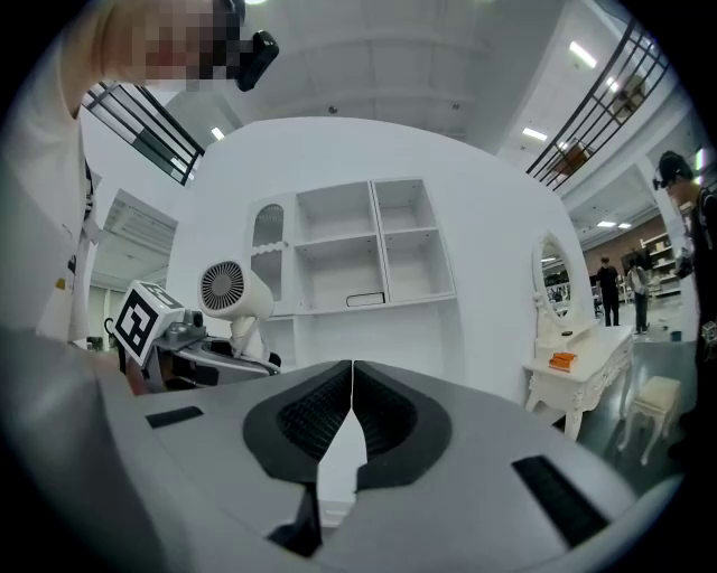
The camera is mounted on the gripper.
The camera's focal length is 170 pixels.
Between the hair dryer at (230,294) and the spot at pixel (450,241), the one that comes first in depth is the hair dryer at (230,294).
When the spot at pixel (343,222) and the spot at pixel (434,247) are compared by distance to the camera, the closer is the spot at pixel (434,247).
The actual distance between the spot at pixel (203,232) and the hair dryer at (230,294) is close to 1585 mm.
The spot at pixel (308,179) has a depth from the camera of 1128 mm.
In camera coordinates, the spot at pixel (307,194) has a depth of 858 mm.
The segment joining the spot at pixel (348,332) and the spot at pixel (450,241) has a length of 840 mm.
